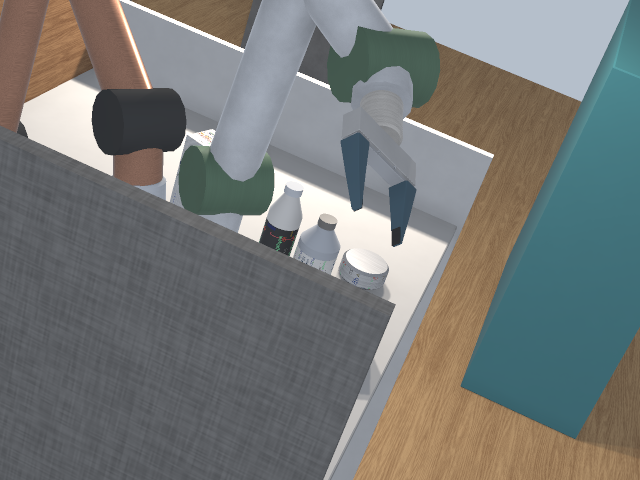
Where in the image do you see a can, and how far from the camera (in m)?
[363, 269], 1.745 m

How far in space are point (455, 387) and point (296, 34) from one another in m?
1.928

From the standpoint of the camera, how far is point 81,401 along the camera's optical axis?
0.947m

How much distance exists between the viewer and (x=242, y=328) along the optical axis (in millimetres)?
852

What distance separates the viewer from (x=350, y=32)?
4.258 ft

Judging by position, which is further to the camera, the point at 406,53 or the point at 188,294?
the point at 406,53

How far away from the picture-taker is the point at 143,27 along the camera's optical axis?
83.03 inches

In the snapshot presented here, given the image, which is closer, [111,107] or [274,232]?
[111,107]

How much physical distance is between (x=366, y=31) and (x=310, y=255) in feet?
1.484

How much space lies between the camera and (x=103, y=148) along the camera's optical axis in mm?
1171

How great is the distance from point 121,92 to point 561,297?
6.427ft

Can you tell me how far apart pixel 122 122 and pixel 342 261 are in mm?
707

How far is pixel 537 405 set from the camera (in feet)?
9.910

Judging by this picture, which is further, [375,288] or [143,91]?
[375,288]

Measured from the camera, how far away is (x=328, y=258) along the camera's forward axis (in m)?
1.630

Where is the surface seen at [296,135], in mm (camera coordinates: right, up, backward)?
(-49, 217, -2099)

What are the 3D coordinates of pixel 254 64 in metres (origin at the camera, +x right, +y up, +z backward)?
(-0.089, 0.238, -1.374)

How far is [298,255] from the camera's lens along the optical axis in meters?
1.642
